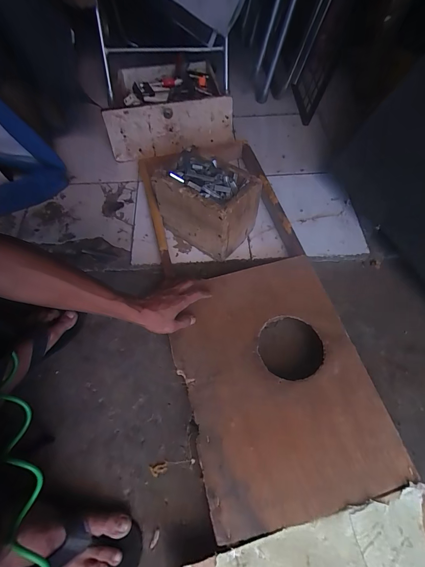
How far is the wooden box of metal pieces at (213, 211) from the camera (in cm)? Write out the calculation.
Edge pixels: (155, 169), (252, 230)
Physical size ≈ 26.7 cm
Size in the image = √((252 − 155)² + (230 − 169)²) = 115 px
Focal length ≈ 300 px
Distance from the camera = focal length × physical size / size in the image = 300 × 26.7 / 115 = 69.7 cm
